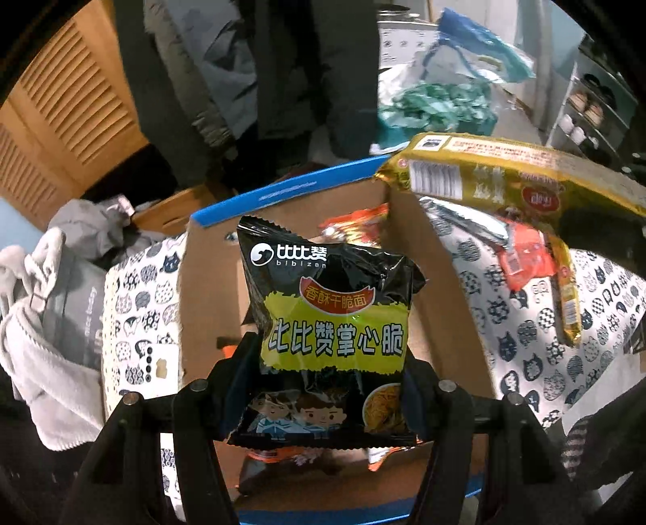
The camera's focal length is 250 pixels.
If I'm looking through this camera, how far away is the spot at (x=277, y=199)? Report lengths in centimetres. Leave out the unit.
24.8
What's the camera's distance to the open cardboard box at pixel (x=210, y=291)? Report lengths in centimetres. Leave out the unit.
24.8
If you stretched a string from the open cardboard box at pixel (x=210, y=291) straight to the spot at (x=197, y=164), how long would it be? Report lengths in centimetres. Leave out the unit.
39.3
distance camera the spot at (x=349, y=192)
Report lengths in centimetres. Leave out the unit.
25.8
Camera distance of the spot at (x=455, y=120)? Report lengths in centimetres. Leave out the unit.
35.7
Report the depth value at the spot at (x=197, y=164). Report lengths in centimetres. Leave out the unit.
48.1
